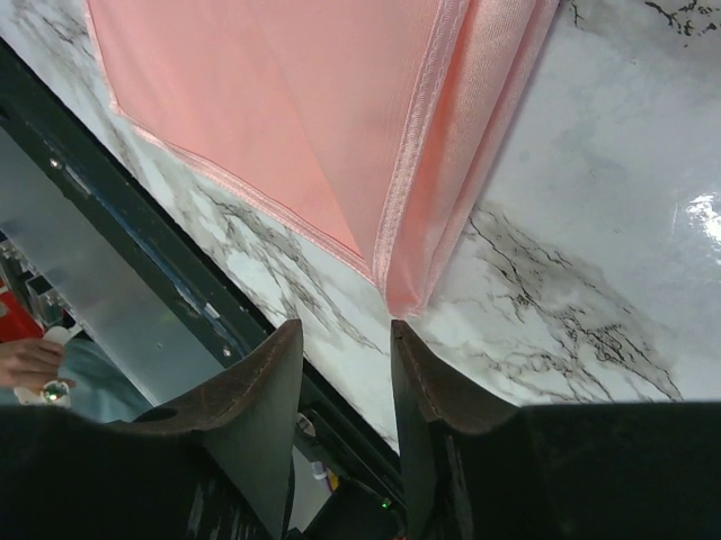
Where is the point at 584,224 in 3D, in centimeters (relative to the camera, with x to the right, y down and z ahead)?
(7.5, -1.6, 15.0)

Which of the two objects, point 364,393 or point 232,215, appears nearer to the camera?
point 232,215

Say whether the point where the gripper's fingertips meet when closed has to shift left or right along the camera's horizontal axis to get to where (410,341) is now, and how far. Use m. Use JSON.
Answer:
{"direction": "right", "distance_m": 0.019}

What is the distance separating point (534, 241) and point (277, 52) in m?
0.129

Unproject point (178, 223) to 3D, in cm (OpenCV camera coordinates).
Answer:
(-14.1, -3.7, 33.5)

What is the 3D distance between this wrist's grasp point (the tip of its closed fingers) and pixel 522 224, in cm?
7.6

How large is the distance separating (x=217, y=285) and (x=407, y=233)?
0.762 feet

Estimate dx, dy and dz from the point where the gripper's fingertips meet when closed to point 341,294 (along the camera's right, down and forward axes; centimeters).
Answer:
(-0.7, -0.7, 10.9)

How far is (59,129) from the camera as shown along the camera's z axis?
37.4cm

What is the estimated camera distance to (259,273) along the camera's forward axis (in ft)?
0.996

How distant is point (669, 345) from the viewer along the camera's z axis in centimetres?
15.5

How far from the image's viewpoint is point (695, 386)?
0.158 metres

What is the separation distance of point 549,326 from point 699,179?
7.9 cm

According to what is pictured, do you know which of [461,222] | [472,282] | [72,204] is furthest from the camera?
[72,204]

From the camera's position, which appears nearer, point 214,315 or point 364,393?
point 364,393

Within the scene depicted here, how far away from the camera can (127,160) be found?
1.080 ft

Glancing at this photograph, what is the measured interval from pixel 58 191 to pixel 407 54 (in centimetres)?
45.9

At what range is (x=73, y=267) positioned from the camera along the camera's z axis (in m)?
0.593

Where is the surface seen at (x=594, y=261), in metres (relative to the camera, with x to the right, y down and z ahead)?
(0.081, -0.004, 0.155)

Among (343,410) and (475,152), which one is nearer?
(475,152)

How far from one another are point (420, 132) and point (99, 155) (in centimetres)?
31.8

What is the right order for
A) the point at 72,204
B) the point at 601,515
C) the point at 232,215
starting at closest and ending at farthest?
the point at 601,515, the point at 232,215, the point at 72,204

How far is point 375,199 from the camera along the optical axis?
0.179 meters

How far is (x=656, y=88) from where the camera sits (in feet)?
0.385

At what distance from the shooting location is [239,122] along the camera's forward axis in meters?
0.224

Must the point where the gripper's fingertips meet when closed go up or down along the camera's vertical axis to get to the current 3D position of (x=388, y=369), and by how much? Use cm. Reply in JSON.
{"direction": "down", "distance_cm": 4.0}

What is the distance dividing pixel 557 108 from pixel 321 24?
9.1 centimetres
